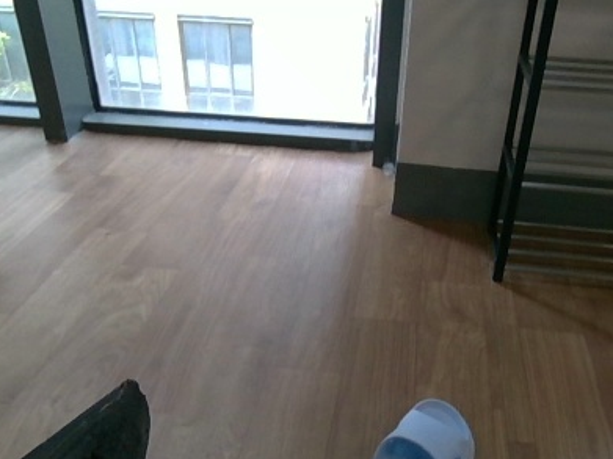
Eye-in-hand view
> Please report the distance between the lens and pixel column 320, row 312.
~94.6 cm.
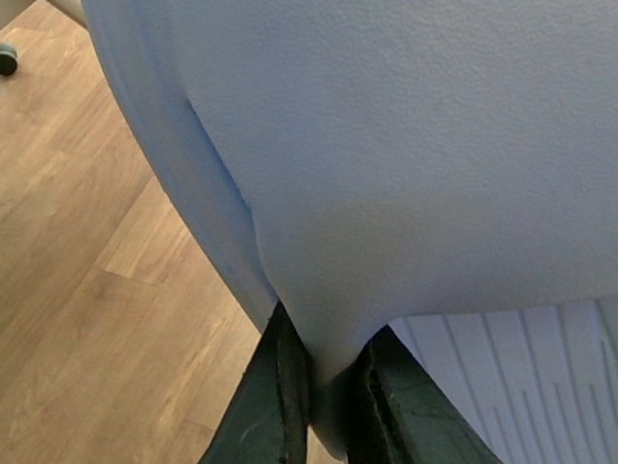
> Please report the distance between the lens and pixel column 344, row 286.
~8.2 cm.
